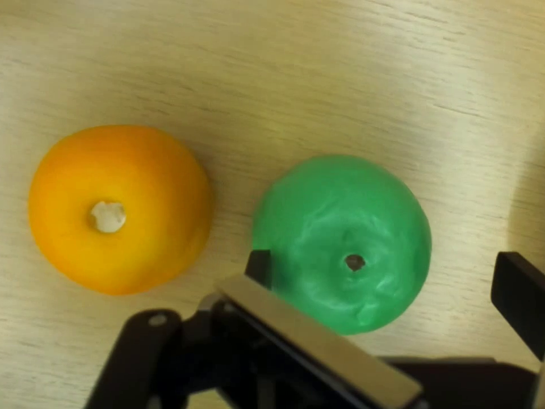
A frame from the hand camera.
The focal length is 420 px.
### Please compute the straight-line distance between pixel x=381, y=54 and the apple at x=342, y=227. Answer in centimetres. Just the number.
10.9

### I need to know: is pixel x=107, y=39 nearer the camera than the apple at x=342, y=227 is? Answer yes or no.
no

### What distance separates the orange at x=118, y=210 from the camera? Answer in centimetres. Just the number.
17.5

### Let me know the depth of pixel x=459, y=225. Answer in centimetres. Just the number.
22.4

### What distance is there between pixel x=72, y=201 and the orange at x=118, y=210? Answer in centimetres. Just the number.
1.7

### What's the camera's distance to pixel x=76, y=171? Answer in centimetres. Just the number.
17.2

### How do pixel x=381, y=54 and pixel x=72, y=201 compare, which is closer to the camera?
pixel x=72, y=201

### Who's farther from the camera here, pixel x=38, y=126 or pixel x=378, y=287?
pixel x=38, y=126

